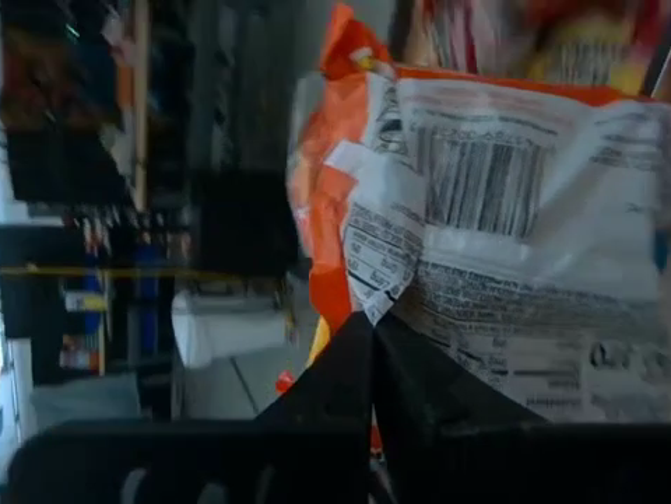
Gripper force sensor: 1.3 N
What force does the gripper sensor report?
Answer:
The gripper sensor reports a force of 1.3 N.
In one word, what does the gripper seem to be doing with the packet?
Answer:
Grasping
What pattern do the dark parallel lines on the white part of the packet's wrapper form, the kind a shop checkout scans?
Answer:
Barcode
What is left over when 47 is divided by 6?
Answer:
A remainder of 5
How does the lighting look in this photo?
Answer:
The scene is dim, with much of the background in shadow.
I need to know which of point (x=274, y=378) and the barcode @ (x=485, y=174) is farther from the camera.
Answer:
Point (x=274, y=378).
